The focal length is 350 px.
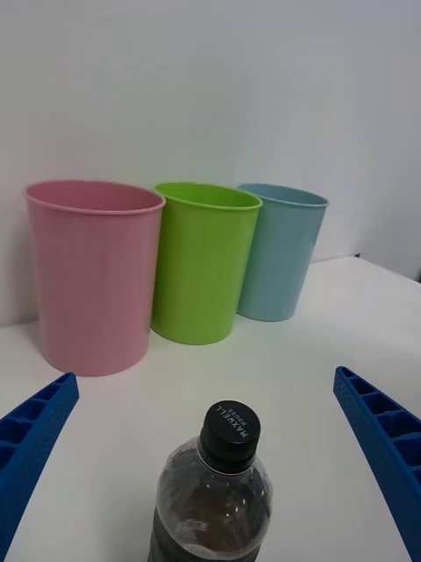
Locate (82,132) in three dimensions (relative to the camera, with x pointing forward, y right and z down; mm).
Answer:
(467, -172, -205)

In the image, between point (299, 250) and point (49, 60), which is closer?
point (49, 60)

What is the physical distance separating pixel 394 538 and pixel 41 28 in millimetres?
645

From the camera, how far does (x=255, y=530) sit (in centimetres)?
18.5

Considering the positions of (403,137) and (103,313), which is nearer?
(103,313)

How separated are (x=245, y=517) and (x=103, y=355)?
30.2 cm

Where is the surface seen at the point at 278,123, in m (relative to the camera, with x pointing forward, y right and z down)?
(0.655, 0.132, -0.304)

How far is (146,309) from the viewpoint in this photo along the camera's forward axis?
18.37 inches

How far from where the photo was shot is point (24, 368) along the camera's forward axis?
44.7cm

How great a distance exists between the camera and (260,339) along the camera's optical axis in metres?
0.582

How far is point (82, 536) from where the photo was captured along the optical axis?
27.8 centimetres

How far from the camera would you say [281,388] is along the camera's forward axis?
0.473 meters

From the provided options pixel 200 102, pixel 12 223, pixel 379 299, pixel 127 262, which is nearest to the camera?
pixel 127 262

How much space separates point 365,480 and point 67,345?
37.0cm

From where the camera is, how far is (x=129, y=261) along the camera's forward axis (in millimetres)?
397

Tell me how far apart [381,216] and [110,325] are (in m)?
0.927

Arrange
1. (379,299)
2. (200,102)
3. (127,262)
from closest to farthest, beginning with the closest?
(127,262) → (200,102) → (379,299)

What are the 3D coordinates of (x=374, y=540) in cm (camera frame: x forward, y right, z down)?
(30.4, 14.7, 22.9)

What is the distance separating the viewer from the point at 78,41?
16.63 inches

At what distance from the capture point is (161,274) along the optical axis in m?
0.504

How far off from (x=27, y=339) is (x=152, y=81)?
0.414 meters

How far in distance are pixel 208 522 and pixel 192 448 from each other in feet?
0.122
